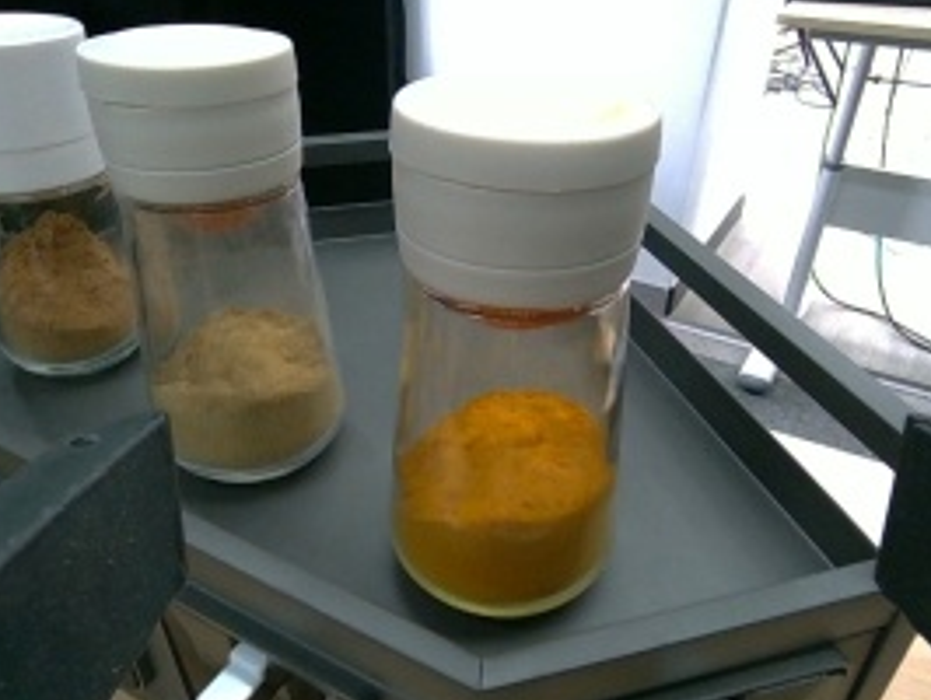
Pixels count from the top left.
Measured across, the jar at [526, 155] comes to 5.0 cm.
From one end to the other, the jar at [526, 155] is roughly 12.5 cm.
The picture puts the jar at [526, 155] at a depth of 13.3 cm.
